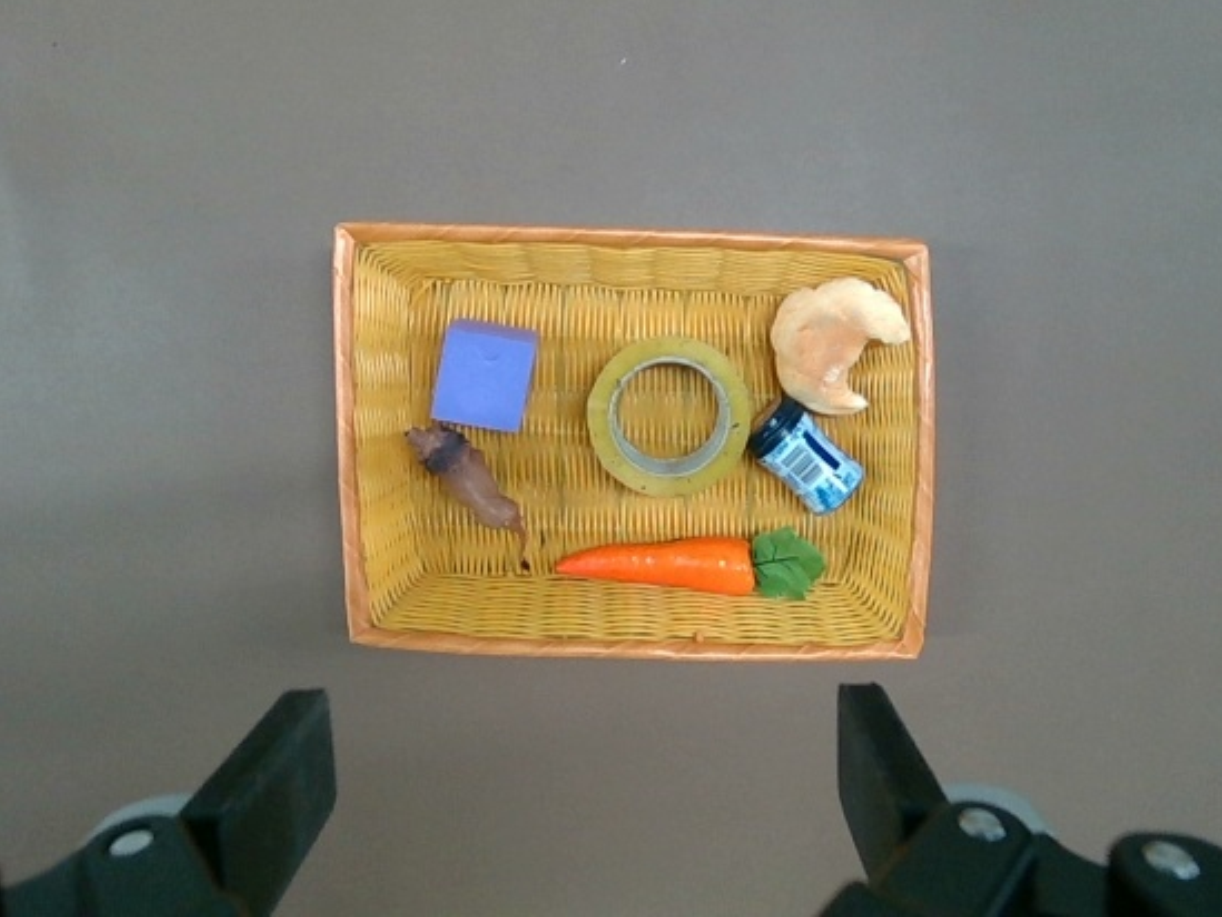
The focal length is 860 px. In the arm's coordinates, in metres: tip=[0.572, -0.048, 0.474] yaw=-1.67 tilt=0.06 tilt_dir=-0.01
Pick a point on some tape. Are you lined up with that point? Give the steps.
Tape: pixel (666, 477)
Spot straight below the gripper: (626, 431)
Error right in the picture ≈ 0.028 m
Error up in the picture ≈ -0.030 m
Picture right, in the arm's axes = (cos(yaw), sin(yaw)) = (cos(-1.67), sin(-1.67)) = (-0.099, -0.995)
Picture up, in the arm's axes = (-sin(yaw), cos(yaw)) = (0.995, -0.099)
Move = error right × picture right + error up × picture up = 0.028 × (-0.099, -0.995) + (-0.030) × (0.995, -0.099) = (-0.033, -0.025) m
Target = tip + move = (0.572, -0.048) + (-0.033, -0.025) = (0.539, -0.073) m
Length of the move = √((-0.033)² + (-0.025)²) = 0.041 m
Lined up (within 0.02 m)? 0.041 ≥ 0.02, so no
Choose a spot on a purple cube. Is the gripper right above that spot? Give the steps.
Purple cube: pixel (488, 359)
Spot straight below the gripper: (626, 431)
Error right in the picture ≈ -0.089 m
Error up in the picture ≈ 0.054 m
Picture right, in the arm's axes = (cos(yaw), sin(yaw)) = (cos(-1.67), sin(-1.67)) = (-0.099, -0.995)
Picture up, in the arm's axes = (-sin(yaw), cos(yaw)) = (0.995, -0.099)
Move = error right × picture right + error up × picture up = -0.089 × (-0.099, -0.995) + 0.054 × (0.995, -0.099) = (0.063, 0.083) m
Target = tip + move = (0.572, -0.048) + (0.063, 0.083) = (0.635, 0.035) m
Length of the move = √(0.063² + 0.083²) = 0.104 m
Lined up (within 0.02 m)? 0.104 ≥ 0.02, so no
